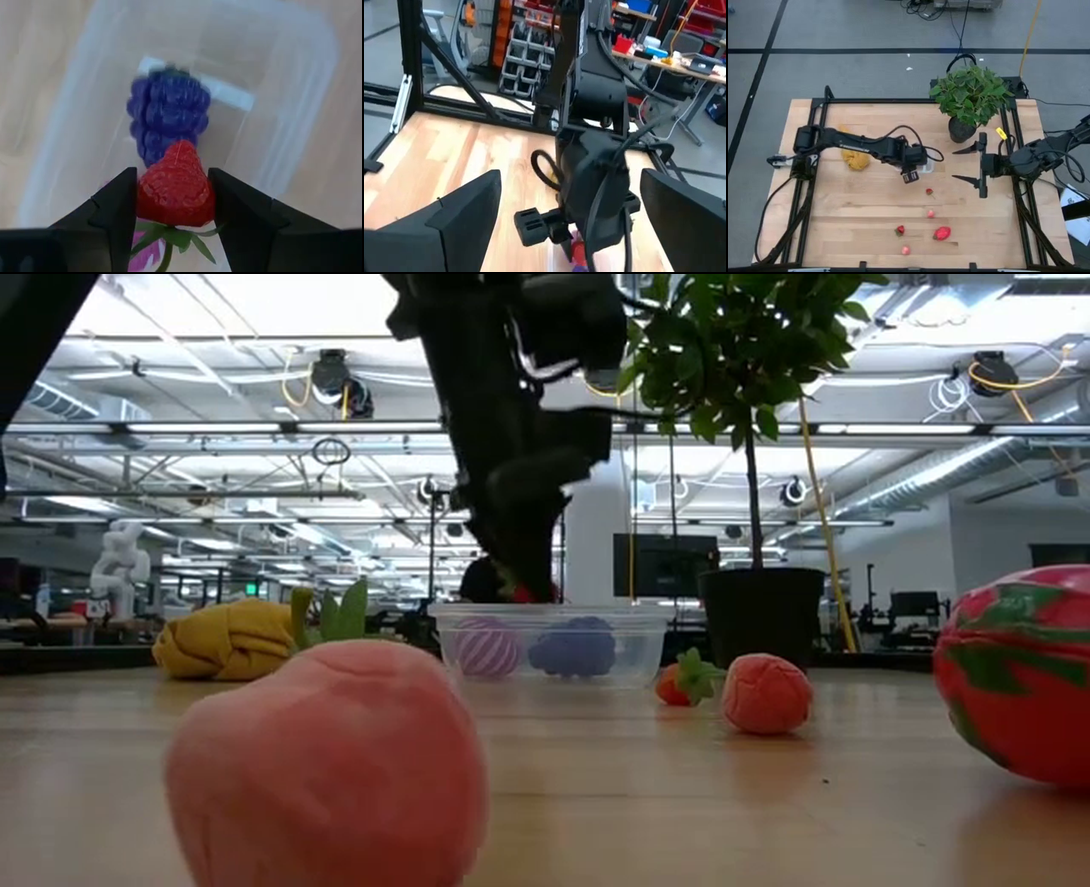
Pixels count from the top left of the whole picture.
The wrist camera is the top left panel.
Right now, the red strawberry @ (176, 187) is 2.0 cm from the gripper tips.
